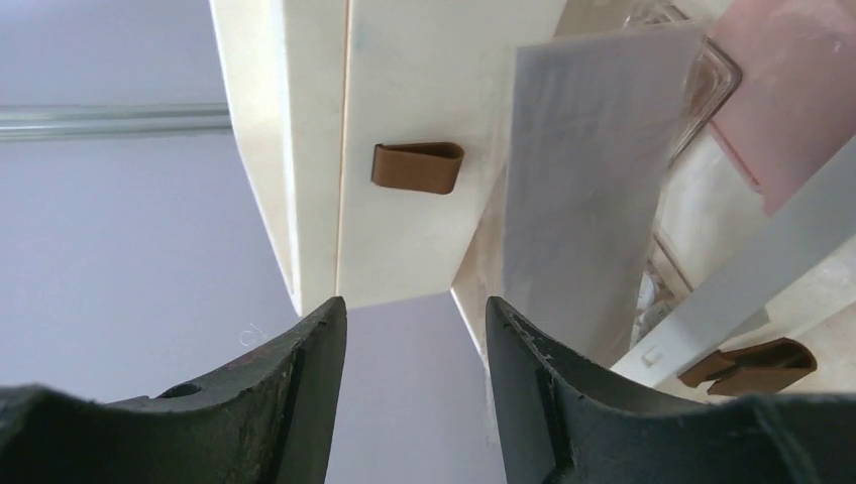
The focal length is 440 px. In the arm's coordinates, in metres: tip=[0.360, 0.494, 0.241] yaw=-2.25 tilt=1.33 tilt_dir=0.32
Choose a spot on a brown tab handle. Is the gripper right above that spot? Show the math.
Brown tab handle: pixel (417, 166)
Spot straight below the gripper: (688, 270)
Gap right in the image ≈ -0.043 m
Gap up in the image ≈ 0.041 m
Image right, in the arm's axes = (cos(yaw), sin(yaw)) = (cos(-2.25), sin(-2.25)) = (-0.628, -0.778)
Image up, in the arm's axes = (-sin(yaw), cos(yaw)) = (0.778, -0.628)
Move = gap right × image right + gap up × image up = -0.043 × (-0.628, -0.778) + 0.041 × (0.778, -0.628) = (0.059, 0.008) m
Target = tip + move = (0.360, 0.494) + (0.059, 0.008) = (0.419, 0.502) m
Length of the move = √(0.059² + 0.008²) = 0.060 m
Lined up (within 0.02 m)? 0.060 ≥ 0.02, so no
